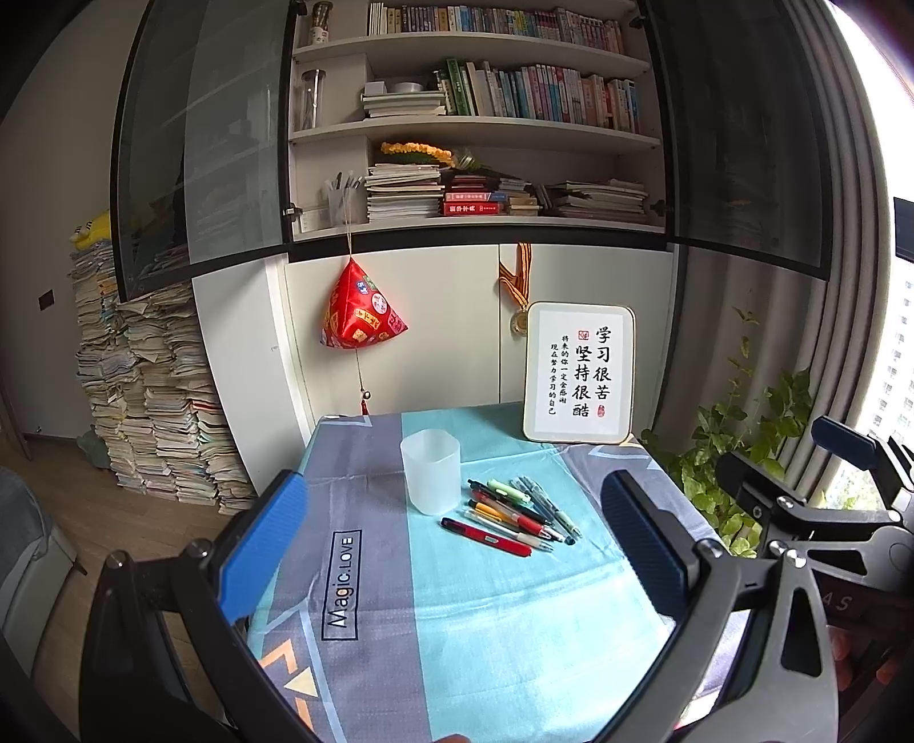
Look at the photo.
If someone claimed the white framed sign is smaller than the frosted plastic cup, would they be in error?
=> Yes.
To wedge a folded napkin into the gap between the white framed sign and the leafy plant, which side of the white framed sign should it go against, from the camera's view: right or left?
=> Right.
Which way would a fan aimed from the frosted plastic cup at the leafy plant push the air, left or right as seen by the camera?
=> Right.
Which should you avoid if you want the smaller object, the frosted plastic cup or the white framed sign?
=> The white framed sign.
